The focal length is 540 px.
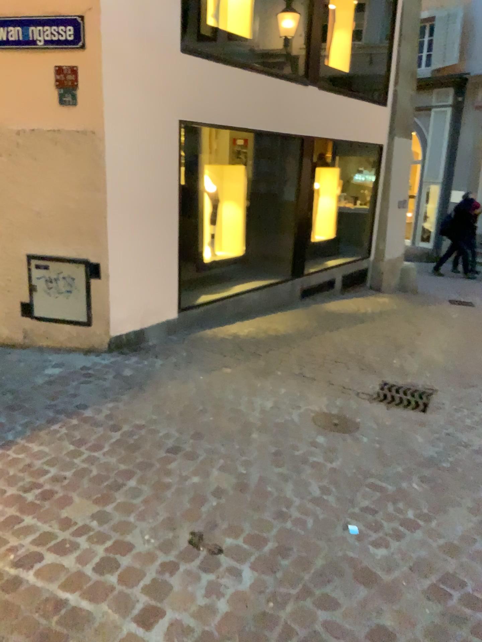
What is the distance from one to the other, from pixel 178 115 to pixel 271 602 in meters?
3.73

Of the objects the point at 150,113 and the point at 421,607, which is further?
the point at 150,113

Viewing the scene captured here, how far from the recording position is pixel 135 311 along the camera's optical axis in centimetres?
453

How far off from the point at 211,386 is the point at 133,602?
2049mm

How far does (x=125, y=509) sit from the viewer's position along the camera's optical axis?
7.54 ft

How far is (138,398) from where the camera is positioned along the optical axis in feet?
11.4

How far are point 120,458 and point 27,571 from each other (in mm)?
857

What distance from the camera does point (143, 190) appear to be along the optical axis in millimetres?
4285

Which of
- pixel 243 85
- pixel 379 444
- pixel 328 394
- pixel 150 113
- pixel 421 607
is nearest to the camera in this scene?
pixel 421 607

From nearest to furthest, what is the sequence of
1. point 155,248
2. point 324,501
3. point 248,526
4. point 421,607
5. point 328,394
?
point 421,607
point 248,526
point 324,501
point 328,394
point 155,248

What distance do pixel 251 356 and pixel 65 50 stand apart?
2.68 meters

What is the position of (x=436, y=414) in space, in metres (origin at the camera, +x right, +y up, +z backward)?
(1.30, -0.66, -3.55)

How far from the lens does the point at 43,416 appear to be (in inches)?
124

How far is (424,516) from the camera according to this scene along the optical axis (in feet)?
7.77

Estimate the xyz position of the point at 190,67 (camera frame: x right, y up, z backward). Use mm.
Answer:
(-408, 2046, -4465)

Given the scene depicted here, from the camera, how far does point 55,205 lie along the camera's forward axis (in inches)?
163

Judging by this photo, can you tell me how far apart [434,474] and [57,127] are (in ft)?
11.3

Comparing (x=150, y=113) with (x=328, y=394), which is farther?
(x=150, y=113)

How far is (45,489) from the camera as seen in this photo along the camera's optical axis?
242 cm

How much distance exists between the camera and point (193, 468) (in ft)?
8.75

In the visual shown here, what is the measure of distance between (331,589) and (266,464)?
2.97ft

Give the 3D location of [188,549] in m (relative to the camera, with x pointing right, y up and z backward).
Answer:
(-0.20, -0.90, -2.06)

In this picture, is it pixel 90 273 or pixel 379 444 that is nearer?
pixel 379 444
